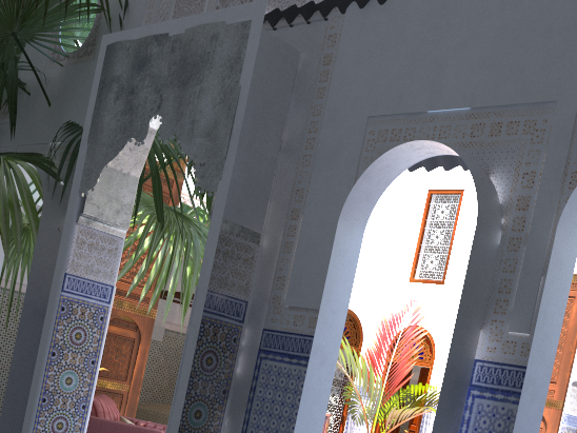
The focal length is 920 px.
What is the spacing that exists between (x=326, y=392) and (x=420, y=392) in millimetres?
5382

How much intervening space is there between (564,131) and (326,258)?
43.0 inches

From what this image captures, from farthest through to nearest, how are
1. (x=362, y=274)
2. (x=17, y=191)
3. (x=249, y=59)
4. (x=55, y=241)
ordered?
(x=362, y=274) → (x=17, y=191) → (x=55, y=241) → (x=249, y=59)

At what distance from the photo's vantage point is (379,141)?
3.74 meters

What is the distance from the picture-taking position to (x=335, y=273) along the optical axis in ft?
11.7

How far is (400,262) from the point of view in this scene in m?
9.75

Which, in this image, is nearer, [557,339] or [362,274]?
[557,339]

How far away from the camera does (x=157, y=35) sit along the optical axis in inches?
180

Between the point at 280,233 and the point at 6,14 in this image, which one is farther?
the point at 6,14

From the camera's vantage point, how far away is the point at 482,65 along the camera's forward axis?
346 centimetres

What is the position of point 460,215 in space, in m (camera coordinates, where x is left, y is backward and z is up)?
(-1.72, -9.35, 0.02)

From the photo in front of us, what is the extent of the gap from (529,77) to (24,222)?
4283mm

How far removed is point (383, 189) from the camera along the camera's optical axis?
363 centimetres

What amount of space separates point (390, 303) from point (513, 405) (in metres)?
6.74

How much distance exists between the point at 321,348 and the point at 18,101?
3382 millimetres

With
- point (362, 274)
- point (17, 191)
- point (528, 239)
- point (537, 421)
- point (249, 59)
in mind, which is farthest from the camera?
point (362, 274)

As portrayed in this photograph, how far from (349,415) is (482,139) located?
6.31 meters

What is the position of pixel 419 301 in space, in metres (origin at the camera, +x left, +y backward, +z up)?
(-1.23, -8.70, -0.78)

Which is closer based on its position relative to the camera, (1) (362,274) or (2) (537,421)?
(2) (537,421)

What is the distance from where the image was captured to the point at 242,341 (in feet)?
13.2

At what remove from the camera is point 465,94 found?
137 inches

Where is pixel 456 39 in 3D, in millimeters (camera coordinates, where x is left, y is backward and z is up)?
(-622, -3591, 635)

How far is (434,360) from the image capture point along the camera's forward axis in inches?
356
